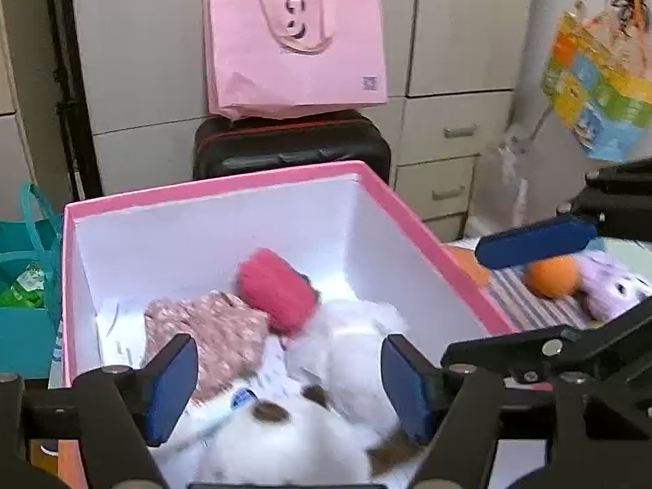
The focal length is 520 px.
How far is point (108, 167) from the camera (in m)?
1.016
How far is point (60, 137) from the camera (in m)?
1.187
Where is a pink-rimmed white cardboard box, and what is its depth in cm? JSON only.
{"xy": [344, 230], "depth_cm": 38.2}
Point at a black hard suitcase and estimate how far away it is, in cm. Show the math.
Location: (226, 146)
Edges: (195, 144), (389, 146)
Apparent size = sqrt((389 - 195)**2 + (146 - 144)**2) = 194 px
Actual size ~ 35.6 cm
Depth = focal length * actual size / apparent size = 520 * 35.6 / 194 = 95.4 cm
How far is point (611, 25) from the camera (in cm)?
80.1
